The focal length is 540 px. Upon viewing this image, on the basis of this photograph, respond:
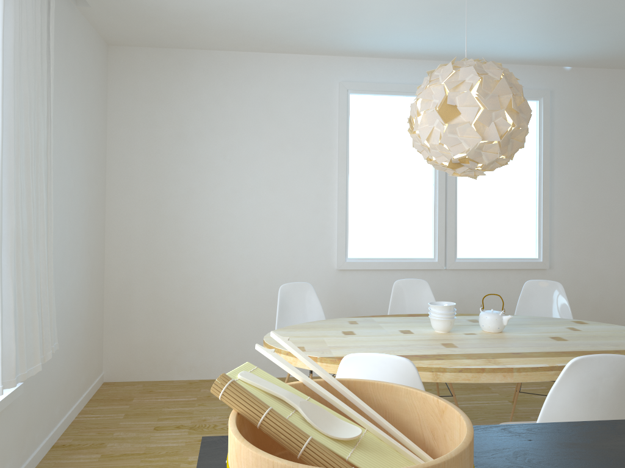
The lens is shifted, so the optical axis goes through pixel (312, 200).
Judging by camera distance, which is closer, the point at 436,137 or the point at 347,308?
the point at 436,137

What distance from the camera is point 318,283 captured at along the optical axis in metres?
4.53

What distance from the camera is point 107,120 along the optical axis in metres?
4.34

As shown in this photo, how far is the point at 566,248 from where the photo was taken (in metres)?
4.81

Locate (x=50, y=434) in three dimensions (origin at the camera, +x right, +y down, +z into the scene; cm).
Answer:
(-152, 137, 314)

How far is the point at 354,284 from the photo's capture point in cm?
457

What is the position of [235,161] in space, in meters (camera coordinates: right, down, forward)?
(-0.63, -0.32, 4.46)

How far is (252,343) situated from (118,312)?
1.11 metres

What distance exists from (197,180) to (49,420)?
2023 mm

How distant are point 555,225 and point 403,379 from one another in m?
3.47

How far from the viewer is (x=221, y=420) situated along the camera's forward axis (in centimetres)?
356

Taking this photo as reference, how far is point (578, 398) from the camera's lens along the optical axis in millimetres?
1948

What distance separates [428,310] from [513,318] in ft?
2.14

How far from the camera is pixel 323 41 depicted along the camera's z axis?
4186 millimetres

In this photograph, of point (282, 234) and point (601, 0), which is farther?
point (282, 234)

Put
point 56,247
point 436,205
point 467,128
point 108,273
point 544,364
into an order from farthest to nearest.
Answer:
point 436,205 → point 108,273 → point 56,247 → point 467,128 → point 544,364

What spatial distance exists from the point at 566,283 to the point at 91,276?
397 cm

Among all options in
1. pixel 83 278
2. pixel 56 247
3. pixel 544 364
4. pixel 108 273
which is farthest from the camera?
pixel 108 273

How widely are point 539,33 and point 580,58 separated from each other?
33.9 inches

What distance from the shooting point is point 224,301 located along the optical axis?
175 inches

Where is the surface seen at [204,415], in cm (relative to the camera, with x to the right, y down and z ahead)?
(-73, 146, 365)

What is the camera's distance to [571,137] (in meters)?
4.83

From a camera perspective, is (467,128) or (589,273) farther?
(589,273)
